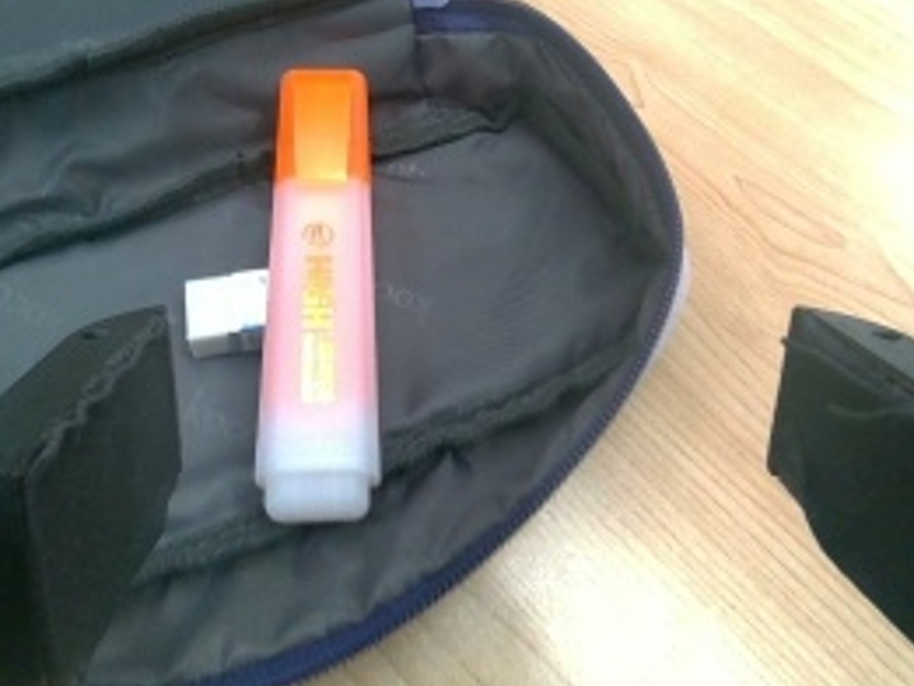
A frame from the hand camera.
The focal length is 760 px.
Query: I'm about to grab the orange highlighter. How wide is it (millimetres)? Answer in JSON.
Result: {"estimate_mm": 24}
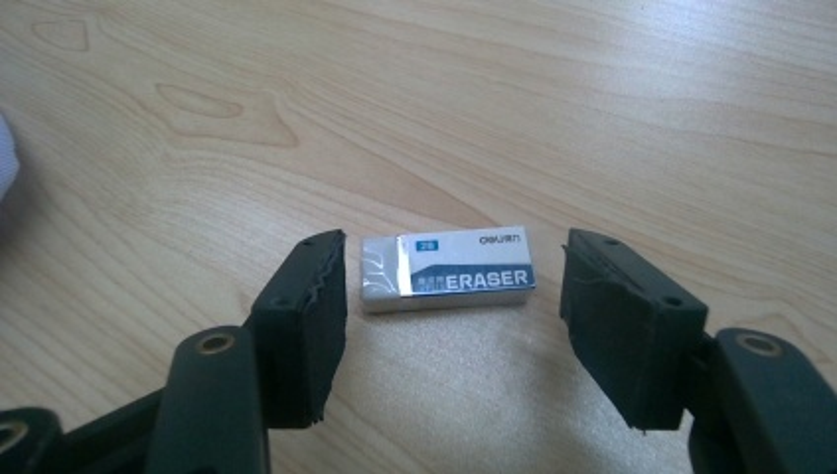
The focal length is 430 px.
Query: I'm about to grab the eraser at (431, 271). How wide is it (millimetres)? Answer in JSON.
Result: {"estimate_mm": 20}
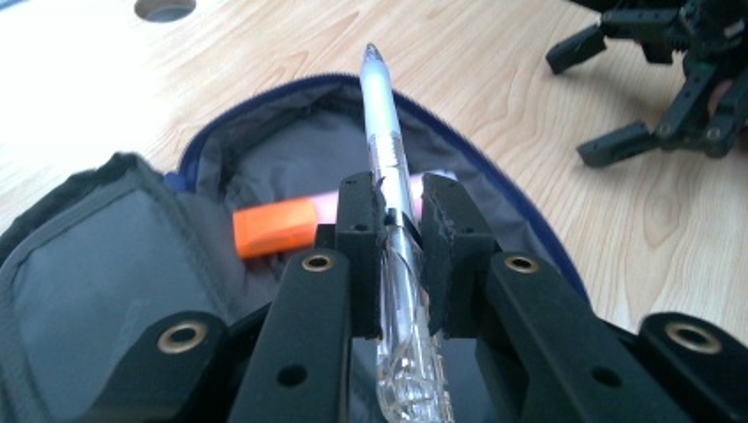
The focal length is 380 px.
Query: I'm about to grab the orange cap. How wide is it (millimetres)? Answer in JSON.
Result: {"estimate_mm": 23}
